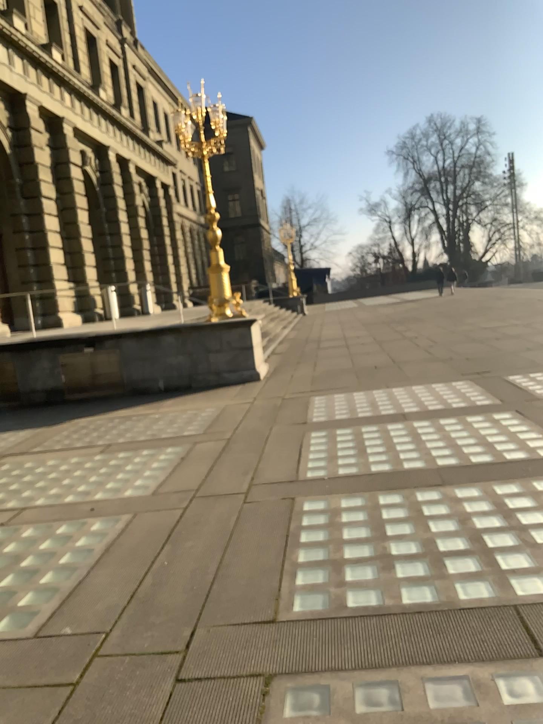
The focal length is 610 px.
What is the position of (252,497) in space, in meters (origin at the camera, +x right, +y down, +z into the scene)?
(-0.14, 1.08, 4.56)

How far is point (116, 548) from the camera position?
3.95 m

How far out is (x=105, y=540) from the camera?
411 centimetres

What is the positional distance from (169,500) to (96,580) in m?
1.21

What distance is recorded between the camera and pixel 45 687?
102 inches

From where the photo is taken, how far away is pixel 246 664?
2.59 metres

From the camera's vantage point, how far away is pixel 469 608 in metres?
2.82

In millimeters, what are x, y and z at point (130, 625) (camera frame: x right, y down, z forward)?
(-696, 1346, 3023)

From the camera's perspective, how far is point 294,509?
4.26 meters

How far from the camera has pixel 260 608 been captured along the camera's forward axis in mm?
3043

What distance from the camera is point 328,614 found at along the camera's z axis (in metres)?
2.91

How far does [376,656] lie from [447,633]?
0.35 metres

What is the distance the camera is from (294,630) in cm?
280

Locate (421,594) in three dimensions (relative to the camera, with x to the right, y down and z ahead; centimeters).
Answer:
(74, 118, 300)
